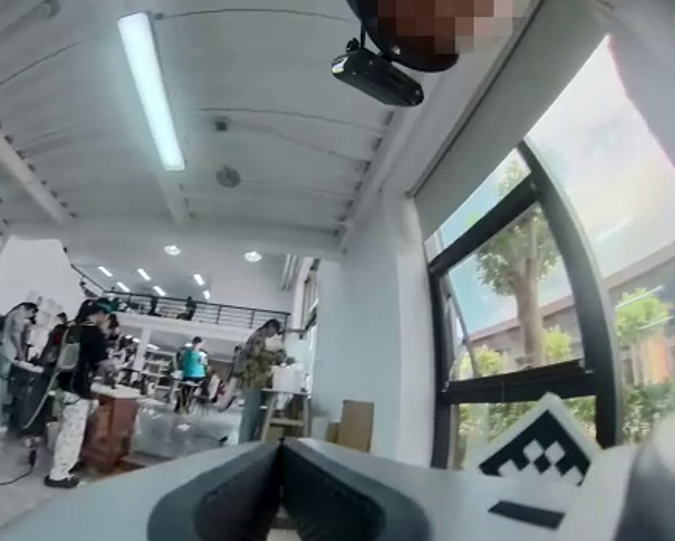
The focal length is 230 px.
[request] How much distance separates the camera from the point at column 449, row 236? Give it in cm.
[reply] 171 centimetres
[request] How much distance separates the camera from the point at column 463, row 453? Give it in cm.
[reply] 110 centimetres
[request] How much distance separates the camera from the point at column 167, row 186? Give it in cm.
[reply] 192 centimetres
[request] How much distance separates the camera from the point at column 102, row 450? Give it in cm.
[reply] 95 centimetres
